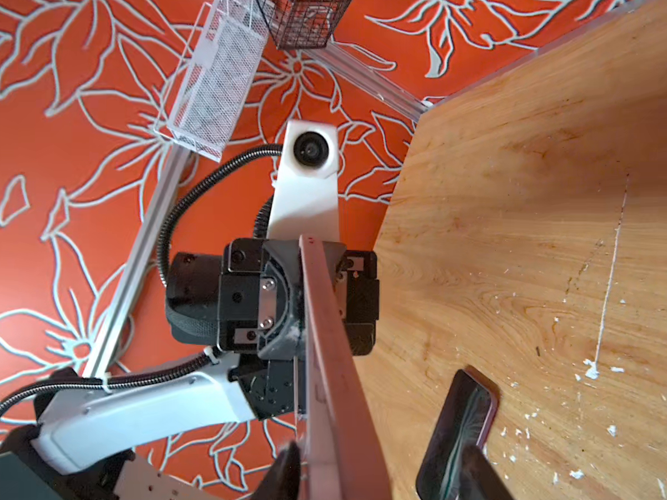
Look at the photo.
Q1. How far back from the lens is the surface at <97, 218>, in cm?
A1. about 73.7 centimeters

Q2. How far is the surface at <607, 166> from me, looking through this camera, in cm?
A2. about 33.8 centimeters

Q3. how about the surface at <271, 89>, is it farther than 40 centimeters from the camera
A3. yes

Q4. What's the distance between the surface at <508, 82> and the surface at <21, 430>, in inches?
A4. about 27.2 inches

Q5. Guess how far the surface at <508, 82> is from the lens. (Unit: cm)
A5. about 54.8 centimeters

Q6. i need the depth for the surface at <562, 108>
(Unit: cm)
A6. about 42.2 centimeters

